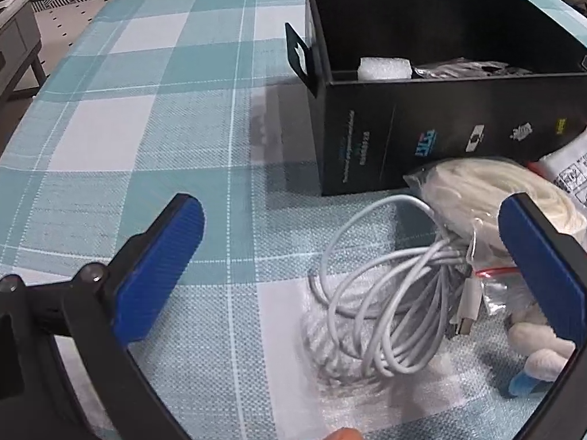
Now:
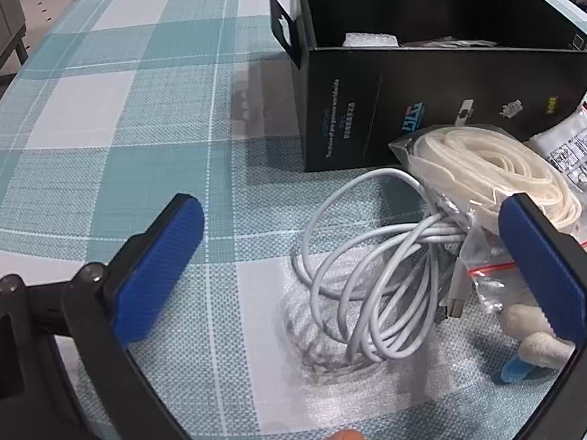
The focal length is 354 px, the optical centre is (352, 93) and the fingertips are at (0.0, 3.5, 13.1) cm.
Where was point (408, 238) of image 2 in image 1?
[421, 260]
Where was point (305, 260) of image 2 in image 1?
[323, 281]
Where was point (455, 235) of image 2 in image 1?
[464, 257]
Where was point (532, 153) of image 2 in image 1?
[540, 179]
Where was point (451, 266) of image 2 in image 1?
[460, 286]
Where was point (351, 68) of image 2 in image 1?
[366, 100]
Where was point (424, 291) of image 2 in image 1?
[434, 309]
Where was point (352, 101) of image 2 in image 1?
[367, 130]
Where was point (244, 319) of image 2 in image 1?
[265, 336]
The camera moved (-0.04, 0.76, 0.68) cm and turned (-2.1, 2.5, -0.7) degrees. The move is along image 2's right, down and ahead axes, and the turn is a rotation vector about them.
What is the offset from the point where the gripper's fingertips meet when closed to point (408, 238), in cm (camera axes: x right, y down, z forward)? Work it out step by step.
Match in image 1: (421, 260)
Lens distortion: too large to triangulate
Depth by eye ≈ 10.7 cm
Right of the camera ≈ 1.8 cm
Down from the camera ≈ 4.7 cm
Offset = (right, down, depth) - fingertips = (1.8, 4.7, 10.7) - (0.0, 3.5, 13.1) = (1.8, 1.2, -2.4) cm
Would closing now pinch that exact spot? maybe
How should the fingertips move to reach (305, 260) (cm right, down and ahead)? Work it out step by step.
Match in image 1: (323, 281)
Lens distortion: too large to triangulate
Depth by eye ≈ 13.2 cm
Right of the camera ≈ -1.9 cm
Down from the camera ≈ 6.8 cm
Offset = (right, down, depth) - fingertips = (-1.9, 6.8, 13.2) - (0.0, 3.5, 13.1) = (-1.9, 3.3, 0.1) cm
Would closing now pinch that exact spot? no
